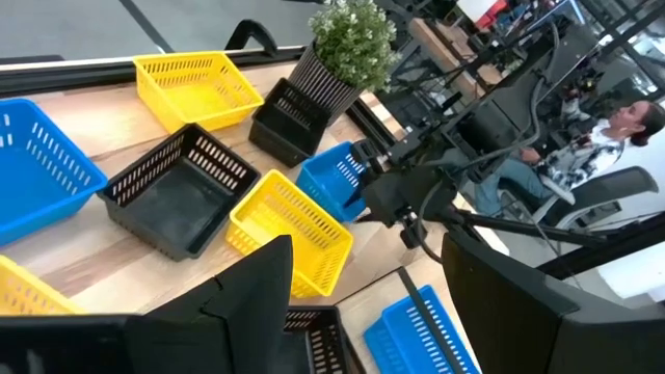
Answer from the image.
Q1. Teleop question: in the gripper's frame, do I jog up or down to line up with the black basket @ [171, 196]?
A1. down

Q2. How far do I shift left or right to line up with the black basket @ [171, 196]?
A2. 21.3 centimetres left

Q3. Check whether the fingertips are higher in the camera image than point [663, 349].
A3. yes

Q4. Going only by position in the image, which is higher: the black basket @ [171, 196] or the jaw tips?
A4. the black basket @ [171, 196]

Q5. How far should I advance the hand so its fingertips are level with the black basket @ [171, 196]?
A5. 28.7 centimetres

